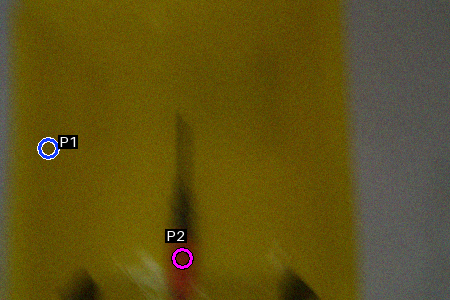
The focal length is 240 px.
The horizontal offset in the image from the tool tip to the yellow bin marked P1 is 8 cm left.
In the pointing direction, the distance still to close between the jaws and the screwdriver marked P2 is 6 cm.
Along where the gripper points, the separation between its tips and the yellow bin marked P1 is 7 cm.
